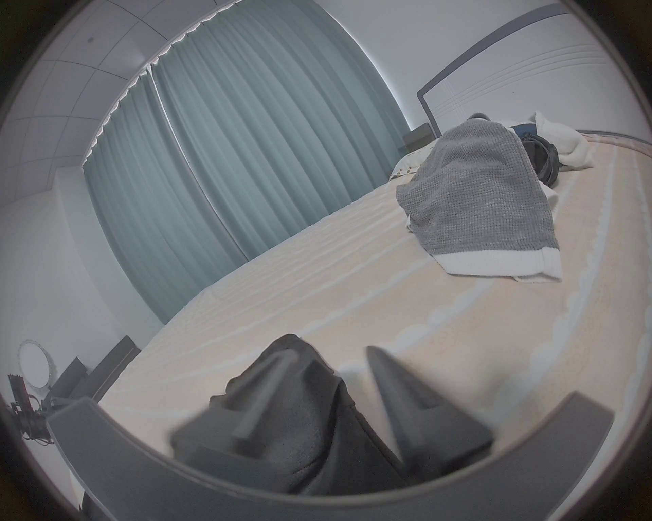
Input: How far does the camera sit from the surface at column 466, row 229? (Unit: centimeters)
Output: 14.3 centimeters.
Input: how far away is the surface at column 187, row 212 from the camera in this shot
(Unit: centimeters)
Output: Approximately 123.8 centimeters.
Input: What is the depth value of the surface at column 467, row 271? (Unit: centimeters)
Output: About 13.8 centimeters.
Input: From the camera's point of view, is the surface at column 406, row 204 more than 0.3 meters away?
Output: No.
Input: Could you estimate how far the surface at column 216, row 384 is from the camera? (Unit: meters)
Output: Looks like 0.175 meters.
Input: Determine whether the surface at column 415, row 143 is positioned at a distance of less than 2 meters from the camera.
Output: Yes.
